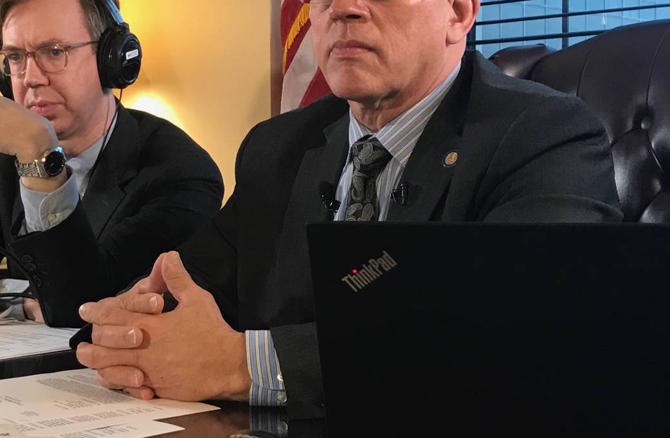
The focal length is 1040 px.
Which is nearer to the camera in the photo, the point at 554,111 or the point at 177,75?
the point at 554,111

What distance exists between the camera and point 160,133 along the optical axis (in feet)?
6.96

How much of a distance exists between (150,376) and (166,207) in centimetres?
90

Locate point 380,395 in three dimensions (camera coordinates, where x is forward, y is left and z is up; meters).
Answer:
(0.62, -0.03, -0.10)

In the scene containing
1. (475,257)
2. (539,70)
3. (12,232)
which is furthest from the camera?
(12,232)

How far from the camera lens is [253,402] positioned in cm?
109

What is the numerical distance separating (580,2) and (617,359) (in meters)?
2.37

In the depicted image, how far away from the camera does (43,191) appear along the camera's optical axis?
173cm

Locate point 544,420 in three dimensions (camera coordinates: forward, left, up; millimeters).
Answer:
(598, -117, -113)

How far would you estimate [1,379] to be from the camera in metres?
1.14

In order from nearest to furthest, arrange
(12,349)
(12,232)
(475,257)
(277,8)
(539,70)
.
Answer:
(475,257) < (12,349) < (539,70) < (12,232) < (277,8)

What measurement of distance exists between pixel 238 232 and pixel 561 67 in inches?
20.9

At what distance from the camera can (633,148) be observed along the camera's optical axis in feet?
4.55

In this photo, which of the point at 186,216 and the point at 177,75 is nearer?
the point at 186,216

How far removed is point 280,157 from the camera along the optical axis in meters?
1.57

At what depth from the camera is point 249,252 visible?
4.94ft

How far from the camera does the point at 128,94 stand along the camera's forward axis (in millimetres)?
3630

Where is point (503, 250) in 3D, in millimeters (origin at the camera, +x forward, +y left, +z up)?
(580, -93, -17)

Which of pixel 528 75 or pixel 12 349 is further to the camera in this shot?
pixel 528 75

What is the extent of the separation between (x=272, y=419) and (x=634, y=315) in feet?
1.75

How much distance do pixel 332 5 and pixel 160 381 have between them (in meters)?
0.67

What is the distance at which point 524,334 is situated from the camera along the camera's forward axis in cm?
59

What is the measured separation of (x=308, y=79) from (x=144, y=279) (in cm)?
160
